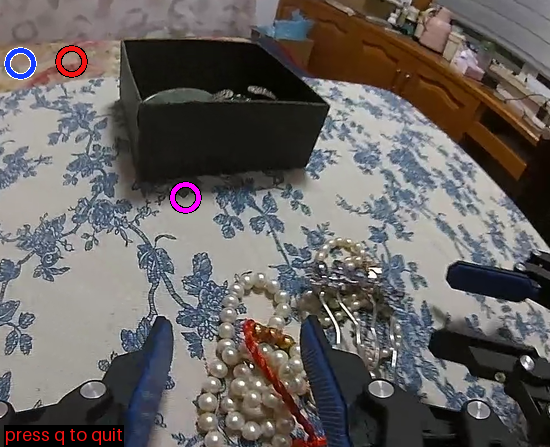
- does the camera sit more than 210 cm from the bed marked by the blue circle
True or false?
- false
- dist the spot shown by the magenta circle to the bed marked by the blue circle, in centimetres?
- 117.6 cm
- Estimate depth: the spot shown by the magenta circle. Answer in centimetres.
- 20.5 cm
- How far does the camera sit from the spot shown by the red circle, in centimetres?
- 92.7 cm
